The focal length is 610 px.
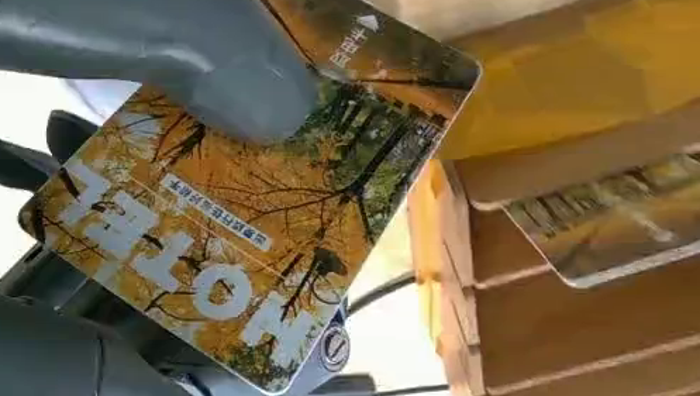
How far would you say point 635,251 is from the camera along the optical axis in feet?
0.513

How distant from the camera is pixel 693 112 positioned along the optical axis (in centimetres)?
19.7

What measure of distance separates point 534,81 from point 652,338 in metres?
0.103

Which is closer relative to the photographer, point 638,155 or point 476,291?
point 638,155

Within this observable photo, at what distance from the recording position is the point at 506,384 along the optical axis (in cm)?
22.3

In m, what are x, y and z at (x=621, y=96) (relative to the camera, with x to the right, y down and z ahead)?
(0.087, -0.033, 0.205)

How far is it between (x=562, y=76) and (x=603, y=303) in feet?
0.295

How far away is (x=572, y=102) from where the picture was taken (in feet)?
0.677

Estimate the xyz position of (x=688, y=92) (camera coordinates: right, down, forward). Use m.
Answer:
(0.105, -0.033, 0.201)

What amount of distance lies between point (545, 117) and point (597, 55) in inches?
1.31

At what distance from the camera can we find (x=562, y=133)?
7.90 inches

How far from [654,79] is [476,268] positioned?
0.275ft

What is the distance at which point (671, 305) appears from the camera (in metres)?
0.237

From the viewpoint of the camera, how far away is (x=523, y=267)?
199mm

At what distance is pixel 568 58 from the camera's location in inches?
8.60
